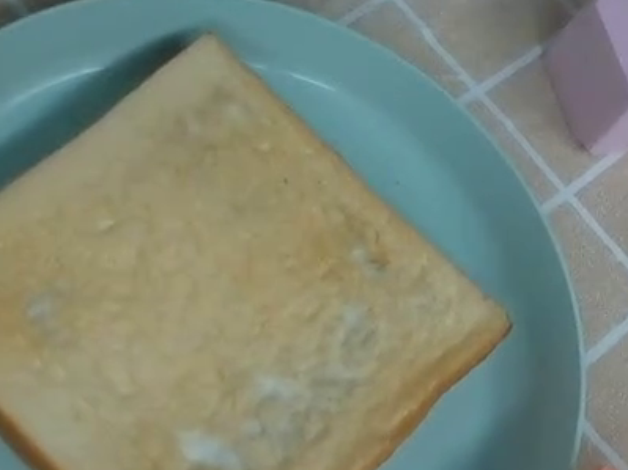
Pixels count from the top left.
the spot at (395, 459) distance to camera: 354mm.
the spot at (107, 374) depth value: 325mm.
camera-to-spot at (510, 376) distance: 372mm.
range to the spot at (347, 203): 365mm.
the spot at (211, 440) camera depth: 326mm.
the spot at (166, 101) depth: 361mm.
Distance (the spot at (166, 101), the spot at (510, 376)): 114mm.
